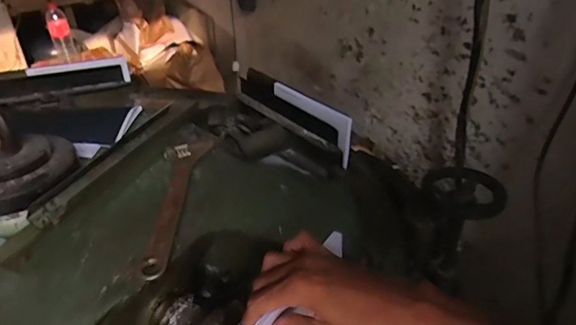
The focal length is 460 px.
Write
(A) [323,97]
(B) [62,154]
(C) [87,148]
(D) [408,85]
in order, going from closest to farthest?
1. (B) [62,154]
2. (C) [87,148]
3. (D) [408,85]
4. (A) [323,97]

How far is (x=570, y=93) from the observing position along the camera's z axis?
105.6cm

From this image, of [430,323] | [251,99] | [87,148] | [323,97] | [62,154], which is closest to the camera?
[430,323]

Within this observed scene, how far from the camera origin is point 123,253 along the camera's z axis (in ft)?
2.01

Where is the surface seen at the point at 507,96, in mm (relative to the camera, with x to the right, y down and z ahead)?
(574, -171, 1200)

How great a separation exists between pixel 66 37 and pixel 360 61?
4.679 feet

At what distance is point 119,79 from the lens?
1288 millimetres

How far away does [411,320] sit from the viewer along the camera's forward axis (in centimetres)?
33.5

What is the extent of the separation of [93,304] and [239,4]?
195.3 cm

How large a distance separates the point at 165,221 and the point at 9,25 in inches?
85.02

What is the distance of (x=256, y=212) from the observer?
0.73 metres

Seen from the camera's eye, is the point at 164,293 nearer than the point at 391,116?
Yes

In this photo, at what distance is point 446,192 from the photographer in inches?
28.33

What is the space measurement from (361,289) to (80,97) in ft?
3.71

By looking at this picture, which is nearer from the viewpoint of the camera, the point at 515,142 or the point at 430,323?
the point at 430,323

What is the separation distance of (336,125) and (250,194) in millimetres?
243

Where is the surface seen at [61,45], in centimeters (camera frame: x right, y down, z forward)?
(-111.5, -57.7, 225.7)

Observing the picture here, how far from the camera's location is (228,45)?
2.77 metres

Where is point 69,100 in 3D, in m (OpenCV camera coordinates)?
(-0.589, -0.166, 1.238)

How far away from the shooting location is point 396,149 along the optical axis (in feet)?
5.39

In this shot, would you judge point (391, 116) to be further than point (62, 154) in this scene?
Yes

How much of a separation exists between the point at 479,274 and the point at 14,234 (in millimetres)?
1280

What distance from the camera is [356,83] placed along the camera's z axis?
1.77 meters
